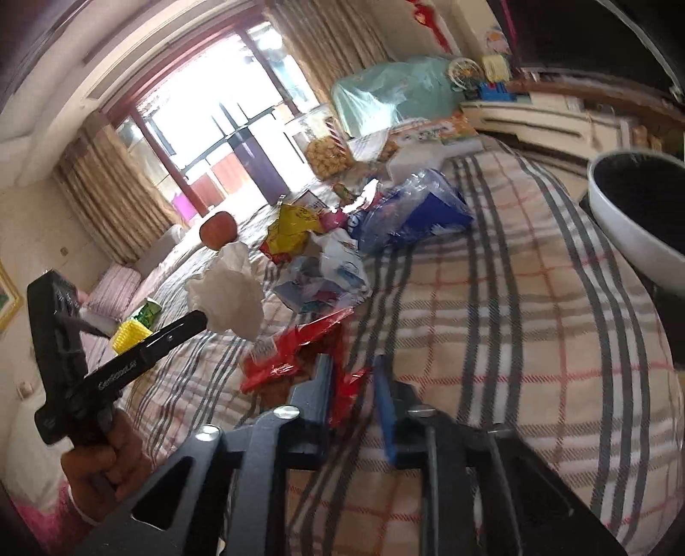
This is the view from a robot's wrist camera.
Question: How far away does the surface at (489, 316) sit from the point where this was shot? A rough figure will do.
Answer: 14 cm

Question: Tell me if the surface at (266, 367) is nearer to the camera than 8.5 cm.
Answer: no

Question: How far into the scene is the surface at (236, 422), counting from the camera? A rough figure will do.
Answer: 17 cm

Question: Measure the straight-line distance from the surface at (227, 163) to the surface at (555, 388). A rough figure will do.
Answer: 409 cm

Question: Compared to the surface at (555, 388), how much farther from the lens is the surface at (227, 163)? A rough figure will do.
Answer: 310 cm

